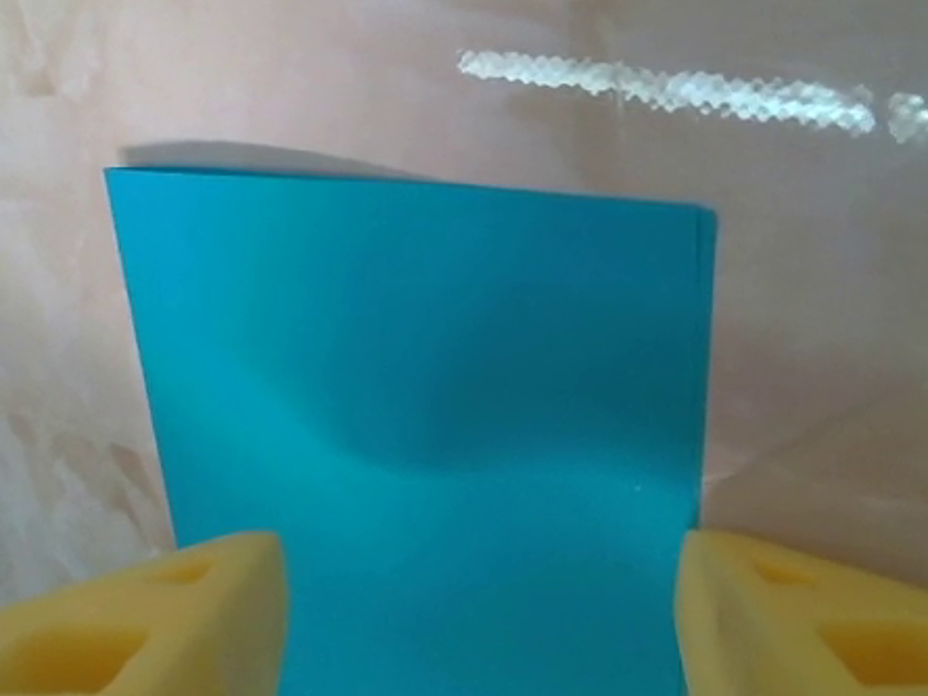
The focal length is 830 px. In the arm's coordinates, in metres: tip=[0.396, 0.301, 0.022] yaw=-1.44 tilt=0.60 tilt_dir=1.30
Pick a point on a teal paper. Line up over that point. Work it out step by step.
Teal paper: pixel (439, 385)
Where the gripper would land: (540, 517)
Offset right in the image ≈ -0.014 m
Offset up in the image ≈ 0.015 m
Image right, in the arm's axes = (cos(yaw), sin(yaw)) = (cos(-1.44), sin(-1.44)) = (0.130, -0.991)
Image up, in the arm's axes = (-sin(yaw), cos(yaw)) = (0.991, 0.130)
Move = offset right × image right + offset up × image up = -0.014 × (0.130, -0.991) + 0.015 × (0.991, 0.130) = (0.013, 0.016) m
Target = tip + move = (0.396, 0.301) + (0.013, 0.016) = (0.409, 0.317) m
Distance to move = √(0.013² + 0.016²) = 0.021 m
Lined up already (within 0.02 m)? 0.021 ≥ 0.02, so no
